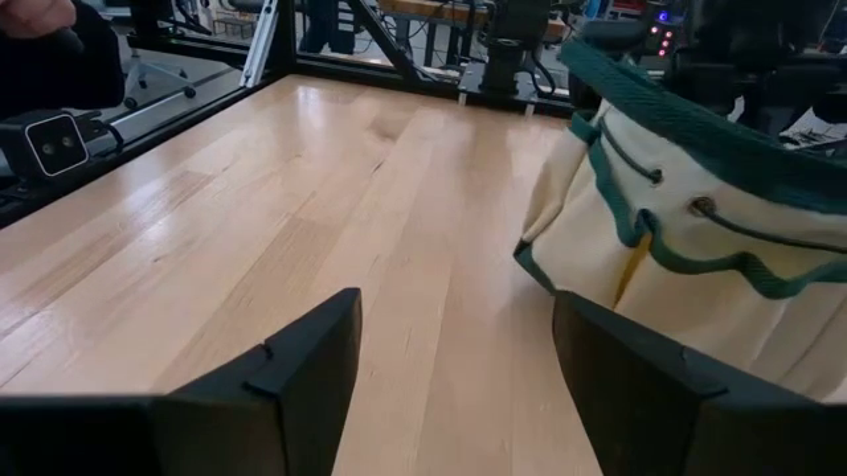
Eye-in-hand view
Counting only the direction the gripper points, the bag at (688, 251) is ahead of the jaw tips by 79mm.
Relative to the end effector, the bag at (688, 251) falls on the right.
